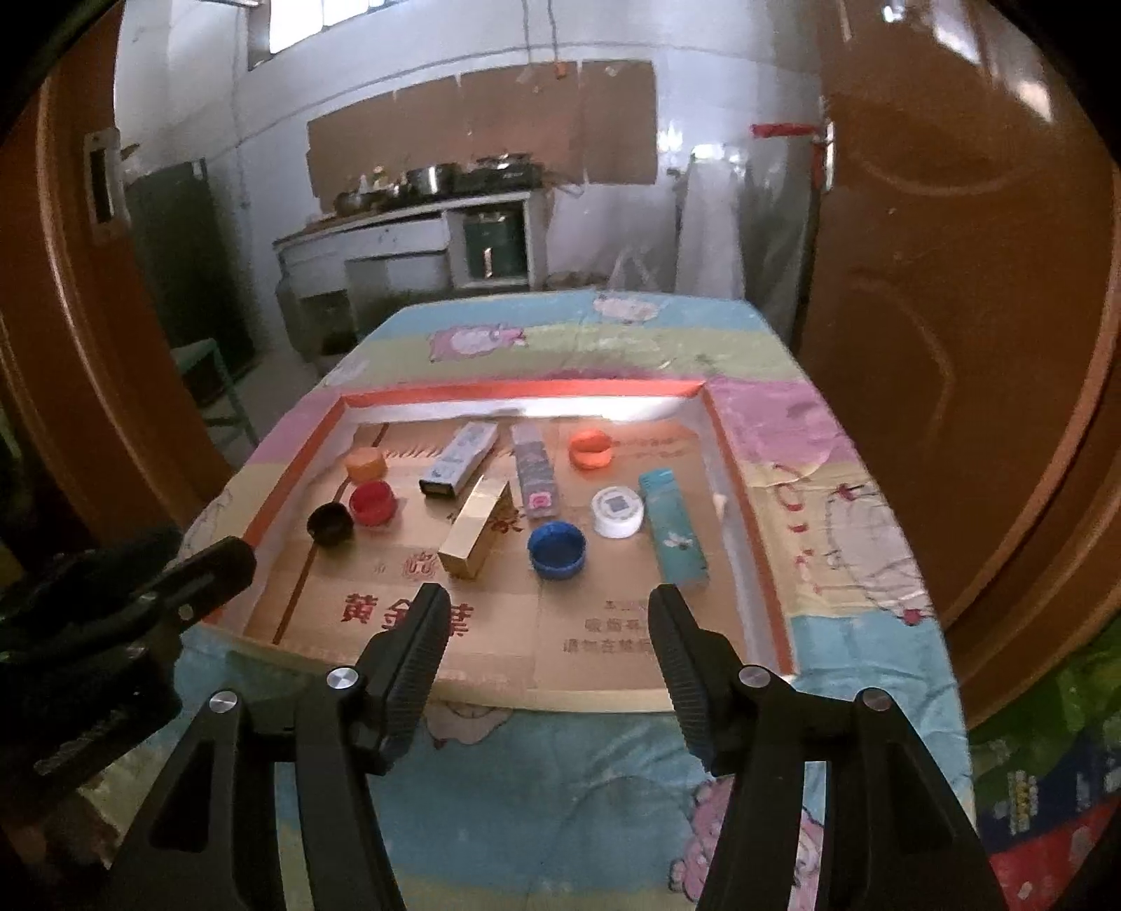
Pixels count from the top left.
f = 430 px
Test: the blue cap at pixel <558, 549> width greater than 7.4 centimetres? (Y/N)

N

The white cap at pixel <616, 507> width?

2.9 centimetres

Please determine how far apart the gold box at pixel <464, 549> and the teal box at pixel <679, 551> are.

11.1 centimetres

